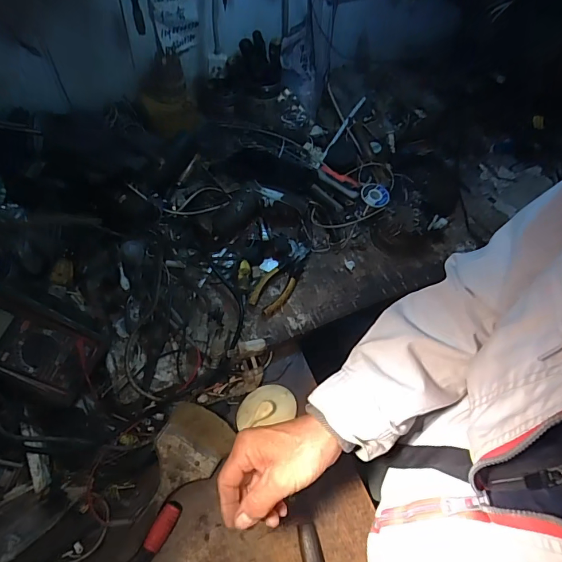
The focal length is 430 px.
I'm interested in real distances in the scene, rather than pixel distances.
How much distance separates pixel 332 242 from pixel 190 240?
0.854 feet

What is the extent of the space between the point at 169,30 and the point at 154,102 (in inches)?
5.66

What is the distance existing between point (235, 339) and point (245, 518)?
1.028 ft

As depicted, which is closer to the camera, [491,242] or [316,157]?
[491,242]

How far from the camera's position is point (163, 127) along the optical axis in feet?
2.95

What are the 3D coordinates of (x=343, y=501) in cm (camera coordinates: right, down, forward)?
(8.6, 30.2, 58.2)

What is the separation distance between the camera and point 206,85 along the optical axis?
0.92 metres

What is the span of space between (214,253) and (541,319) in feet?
1.87

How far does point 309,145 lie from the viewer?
911 mm

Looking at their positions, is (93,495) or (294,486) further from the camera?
(93,495)

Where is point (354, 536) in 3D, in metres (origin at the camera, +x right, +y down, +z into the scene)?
(0.096, 0.336, 0.560)

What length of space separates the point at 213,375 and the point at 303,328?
162mm

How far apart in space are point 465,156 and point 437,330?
64.6 cm

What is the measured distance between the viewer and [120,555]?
1.708 feet

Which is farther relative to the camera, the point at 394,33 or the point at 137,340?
the point at 394,33

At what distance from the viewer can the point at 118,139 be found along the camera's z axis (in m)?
0.79

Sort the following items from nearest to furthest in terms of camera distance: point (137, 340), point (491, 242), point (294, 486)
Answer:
point (294, 486)
point (491, 242)
point (137, 340)

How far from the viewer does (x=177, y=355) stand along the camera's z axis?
654 mm

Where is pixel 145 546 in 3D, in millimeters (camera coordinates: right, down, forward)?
(-168, 330, 528)

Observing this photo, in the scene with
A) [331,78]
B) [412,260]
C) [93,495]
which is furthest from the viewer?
[331,78]

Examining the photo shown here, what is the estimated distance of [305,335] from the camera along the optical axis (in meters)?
0.70

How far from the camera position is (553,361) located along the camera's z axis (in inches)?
10.25

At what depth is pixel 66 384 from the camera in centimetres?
58.8
